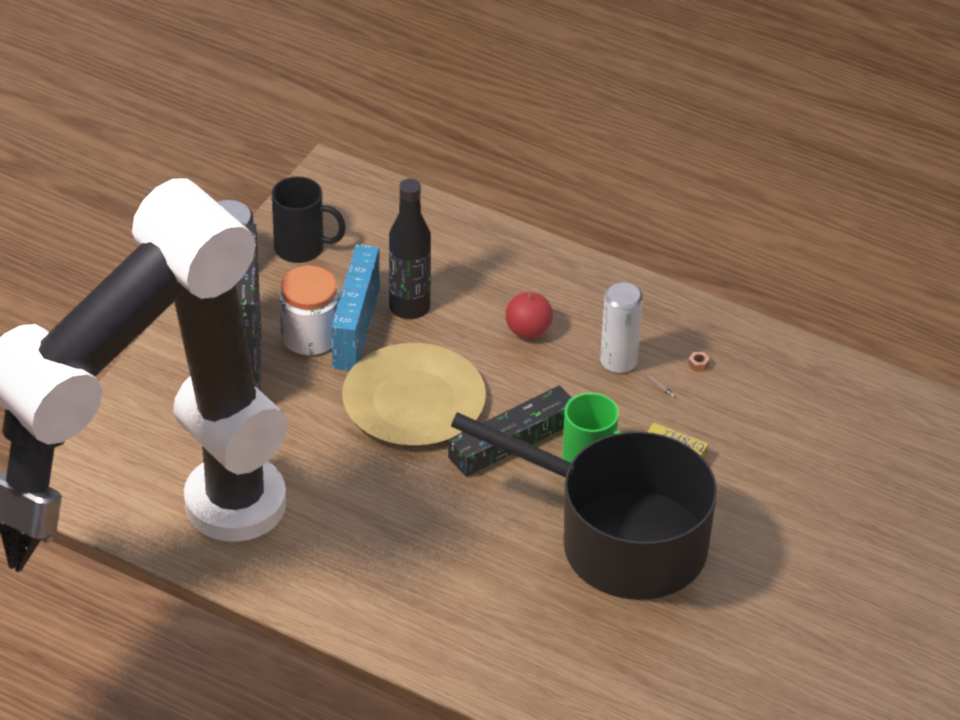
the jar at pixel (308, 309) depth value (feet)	13.3
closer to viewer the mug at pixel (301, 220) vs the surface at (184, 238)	surface at (184, 238)
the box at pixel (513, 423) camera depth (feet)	13.1
